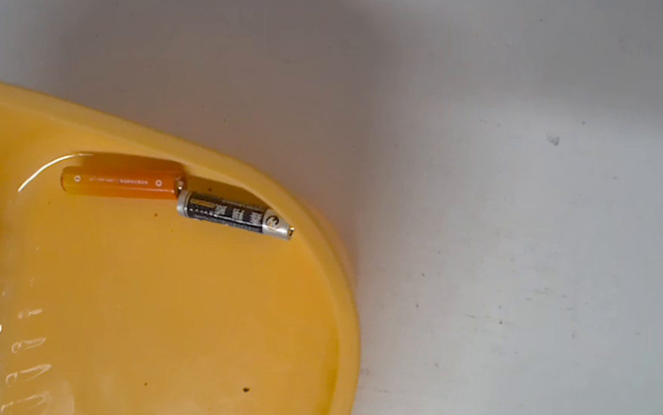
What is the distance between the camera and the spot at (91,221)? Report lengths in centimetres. Depth: 21.5 cm.
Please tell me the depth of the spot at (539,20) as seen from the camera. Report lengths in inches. 7.2 in from the camera.
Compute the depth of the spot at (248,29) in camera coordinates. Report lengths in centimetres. Its depth is about 20.1 cm.
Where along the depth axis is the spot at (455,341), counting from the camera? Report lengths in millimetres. 193 mm from the camera.
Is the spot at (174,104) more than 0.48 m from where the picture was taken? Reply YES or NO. NO
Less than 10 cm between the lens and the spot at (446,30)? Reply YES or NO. NO
